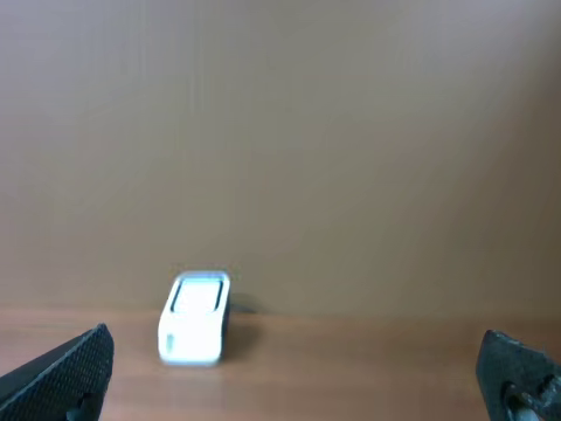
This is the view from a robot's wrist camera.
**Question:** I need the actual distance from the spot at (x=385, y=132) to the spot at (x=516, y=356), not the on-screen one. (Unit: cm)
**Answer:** 53.8 centimeters.

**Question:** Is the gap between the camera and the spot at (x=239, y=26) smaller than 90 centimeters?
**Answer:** Yep.

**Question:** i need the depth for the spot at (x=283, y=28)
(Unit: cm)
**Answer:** 56.0 centimeters.

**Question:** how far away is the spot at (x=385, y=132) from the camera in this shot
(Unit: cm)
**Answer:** 58.1 centimeters.

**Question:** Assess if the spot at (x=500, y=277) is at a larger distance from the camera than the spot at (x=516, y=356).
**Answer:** Yep.

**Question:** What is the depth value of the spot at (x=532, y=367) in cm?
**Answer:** 7.2 centimeters.

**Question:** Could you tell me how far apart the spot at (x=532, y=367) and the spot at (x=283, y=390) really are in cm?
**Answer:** 45.6 centimeters.

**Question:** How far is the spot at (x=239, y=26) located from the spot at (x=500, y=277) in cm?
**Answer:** 58.0 centimeters.

